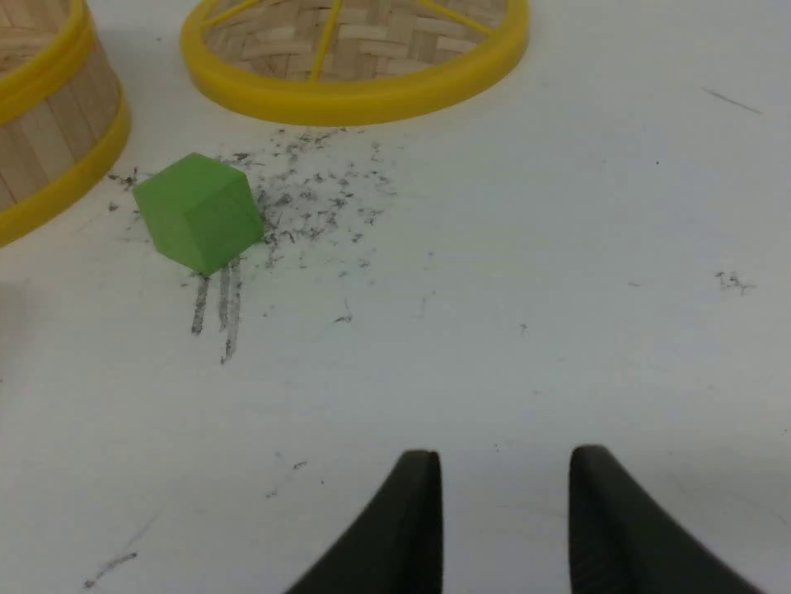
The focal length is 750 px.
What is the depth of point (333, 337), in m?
0.302
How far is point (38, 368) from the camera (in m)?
0.295
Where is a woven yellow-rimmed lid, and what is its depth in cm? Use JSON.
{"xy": [358, 102], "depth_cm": 40.3}
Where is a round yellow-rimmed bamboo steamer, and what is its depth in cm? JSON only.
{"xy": [11, 156], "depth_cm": 33.6}
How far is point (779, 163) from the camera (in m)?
0.373
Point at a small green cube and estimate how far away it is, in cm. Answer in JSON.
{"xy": [200, 211], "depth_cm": 31.3}
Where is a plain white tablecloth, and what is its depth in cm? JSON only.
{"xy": [670, 289], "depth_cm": 31.4}
